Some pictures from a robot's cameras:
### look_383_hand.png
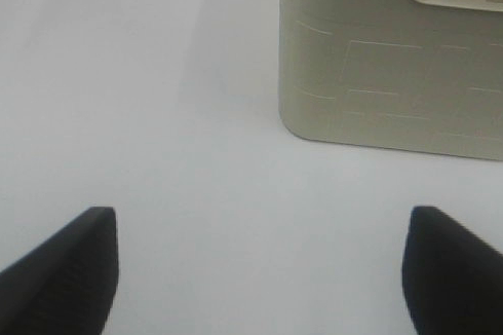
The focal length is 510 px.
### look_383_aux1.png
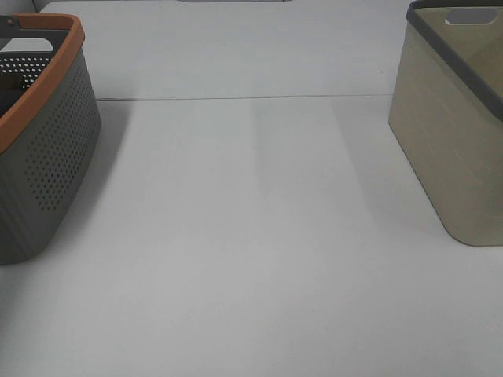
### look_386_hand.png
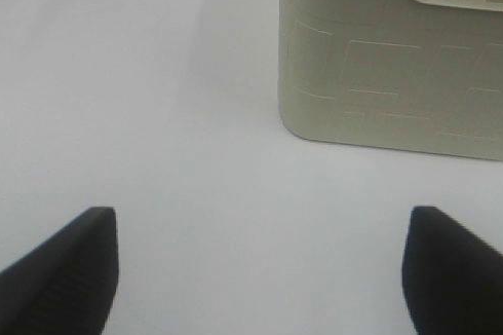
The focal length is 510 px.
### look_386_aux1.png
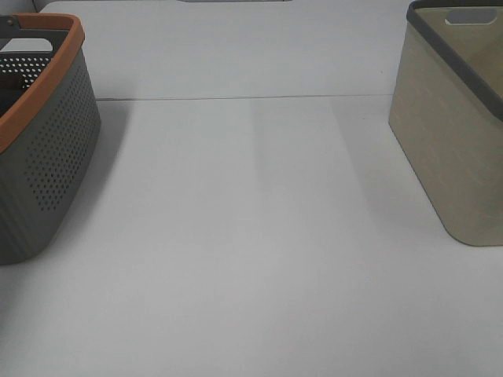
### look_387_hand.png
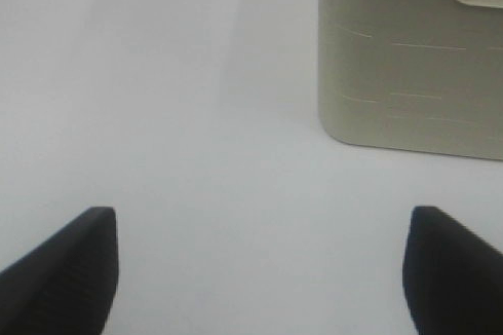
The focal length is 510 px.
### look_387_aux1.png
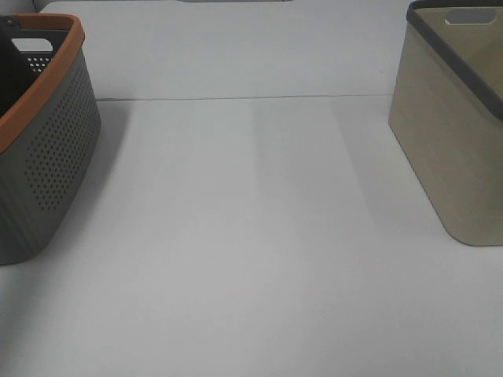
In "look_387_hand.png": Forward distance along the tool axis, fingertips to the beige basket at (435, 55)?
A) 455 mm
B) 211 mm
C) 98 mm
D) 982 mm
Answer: B
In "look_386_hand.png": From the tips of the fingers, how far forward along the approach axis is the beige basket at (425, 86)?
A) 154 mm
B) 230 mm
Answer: B
